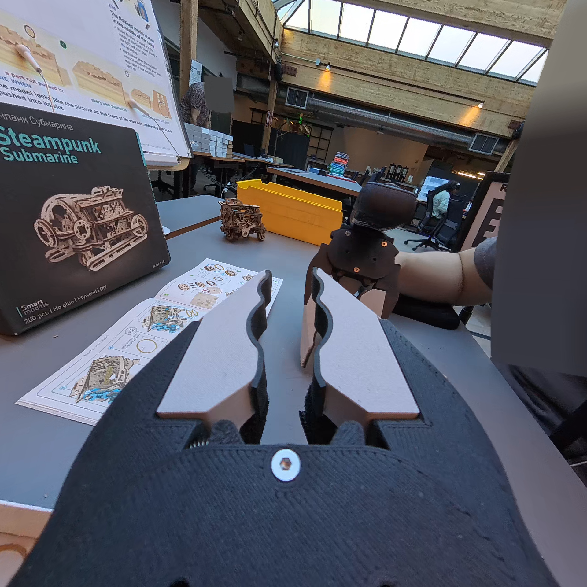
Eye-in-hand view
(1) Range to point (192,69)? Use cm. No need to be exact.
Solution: 363cm
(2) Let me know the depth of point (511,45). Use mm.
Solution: 4812mm
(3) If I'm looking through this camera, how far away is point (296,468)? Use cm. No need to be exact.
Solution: 5cm
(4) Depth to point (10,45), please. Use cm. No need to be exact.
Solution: 23cm
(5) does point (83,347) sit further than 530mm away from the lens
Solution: no
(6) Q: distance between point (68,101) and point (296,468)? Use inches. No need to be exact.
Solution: 17in
